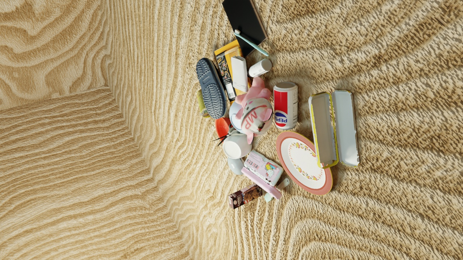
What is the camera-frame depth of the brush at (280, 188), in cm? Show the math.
Edges: (264, 200), (289, 180)
Real span parallel to the image plane ≈ 11.9 cm
Span in the image = √((289 - 264)² + (200 - 180)²) = 32 px
Focal length ≈ 330 px
Depth = focal length × real span / span in the image = 330 × 11.9 / 32 = 122.7 cm
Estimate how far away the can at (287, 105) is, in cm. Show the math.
Edges: (285, 81), (285, 129)
Real span parallel to the image plane ≈ 14.4 cm
Span in the image = 129 - 81 = 48 px
Depth = focal length × real span / span in the image = 330 × 14.4 / 48 = 99.0 cm
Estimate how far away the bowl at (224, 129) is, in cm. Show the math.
Edges: (220, 118), (219, 144)
Real span parallel to the image plane ≈ 11.3 cm
Span in the image = √((220 - 219)² + (144 - 118)²) = 26 px
Depth = focal length × real span / span in the image = 330 × 11.3 / 26 = 143.4 cm
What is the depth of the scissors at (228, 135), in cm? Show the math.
Edges: (217, 145), (235, 128)
Real span parallel to the image plane ≈ 9.8 cm
Span in the image = √((235 - 217)² + (145 - 128)²) = 25 px
Depth = focal length × real span / span in the image = 330 × 9.8 / 25 = 129.4 cm
